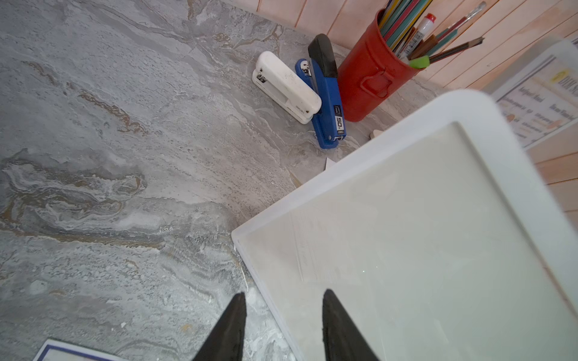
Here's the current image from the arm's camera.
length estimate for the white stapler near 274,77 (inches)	4.0
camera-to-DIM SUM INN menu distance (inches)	8.5
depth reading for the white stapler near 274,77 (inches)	10.7
